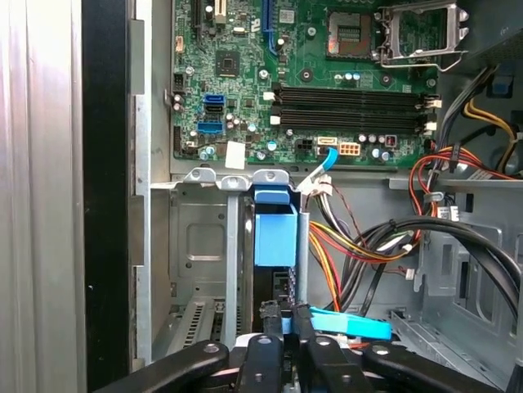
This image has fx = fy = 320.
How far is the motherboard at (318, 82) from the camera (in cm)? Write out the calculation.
Actual span: about 24.2 cm
Edges: (173, 80), (436, 84)
Span in pixels = sqrt((436 - 173)^2 + (84 - 80)^2) = 263 px
Distance = focal length * actual span / span in pixels = 320 * 24.2 / 263 = 29.4 cm
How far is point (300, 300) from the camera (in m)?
0.172
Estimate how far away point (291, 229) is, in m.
0.162
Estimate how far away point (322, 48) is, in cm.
29.3
